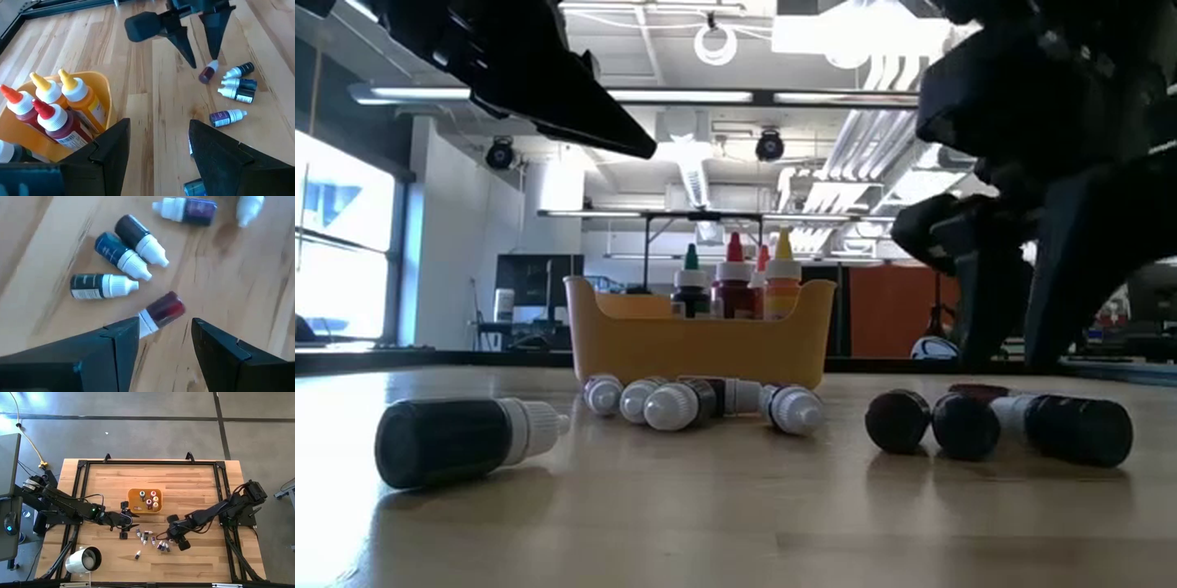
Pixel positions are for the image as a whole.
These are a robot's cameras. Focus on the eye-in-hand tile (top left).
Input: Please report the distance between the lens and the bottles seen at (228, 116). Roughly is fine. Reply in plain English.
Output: The depth is 10 inches.
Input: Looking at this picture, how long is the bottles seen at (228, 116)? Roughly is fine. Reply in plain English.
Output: 2 inches or so.
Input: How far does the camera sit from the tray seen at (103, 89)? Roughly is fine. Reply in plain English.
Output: Estimated at 10 inches.
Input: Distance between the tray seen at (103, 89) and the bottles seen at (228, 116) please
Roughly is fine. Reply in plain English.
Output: That's roughly 7 inches.
